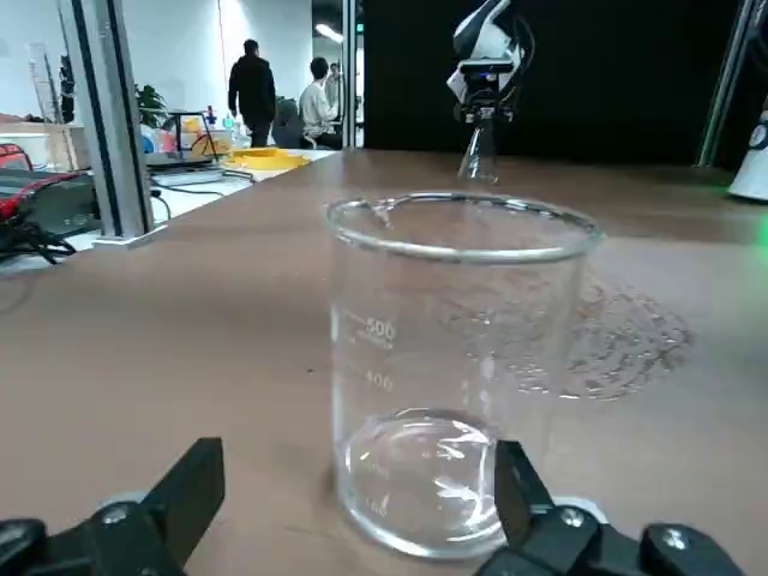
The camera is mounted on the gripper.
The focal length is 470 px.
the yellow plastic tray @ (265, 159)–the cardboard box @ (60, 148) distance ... 41.3cm
